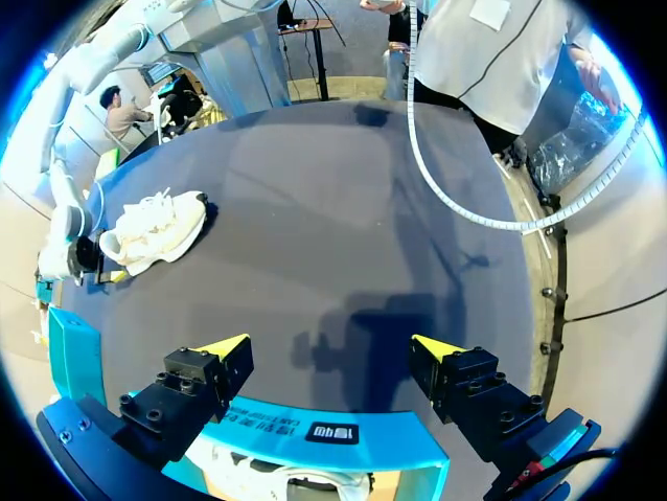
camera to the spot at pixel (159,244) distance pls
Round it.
31 centimeters
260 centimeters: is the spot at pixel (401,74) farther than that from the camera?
no
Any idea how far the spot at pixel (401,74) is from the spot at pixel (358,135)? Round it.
148 centimeters
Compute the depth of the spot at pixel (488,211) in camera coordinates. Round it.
33 centimeters
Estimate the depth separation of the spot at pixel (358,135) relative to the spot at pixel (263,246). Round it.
7 centimeters
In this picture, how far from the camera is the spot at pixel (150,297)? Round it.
34 centimeters
